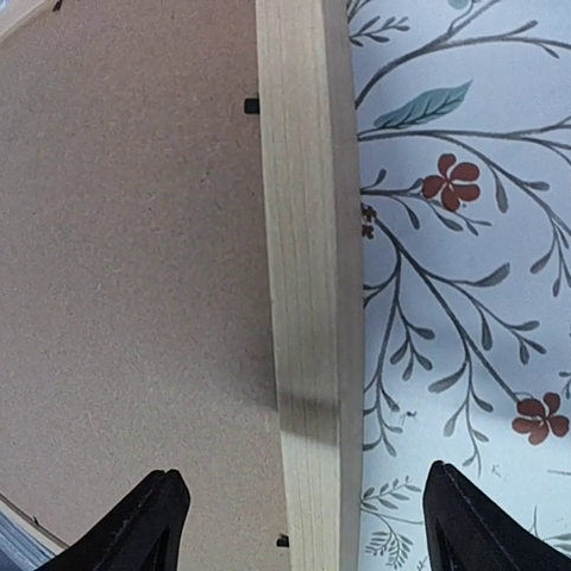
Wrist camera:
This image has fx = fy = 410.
My camera shows the wooden strip at (311, 171); should I move up or down in this frame to point straight at it?
[A] up
[B] down
A
Along the gripper's pointing direction, how far is the fingertip plane from the wooden strip at (311, 171)?
[A] 0.2 inches
[B] 0.3 inches
[C] 1.5 inches
[D] 0.7 inches
C
If I wanted my jaws lined up with the wooden strip at (311, 171), how far would I slide sideways?
Right by 0.1 inches
